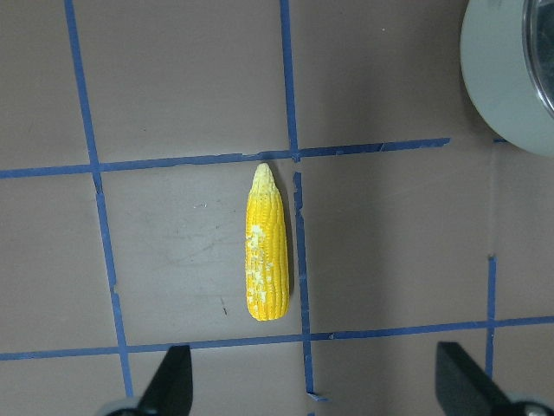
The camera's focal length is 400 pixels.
**Is the corn at 266,262 left or right of the robot hand?**
Left

**How far should I advance the hand so its fingertips are level with the corn at 266,262?**
302mm

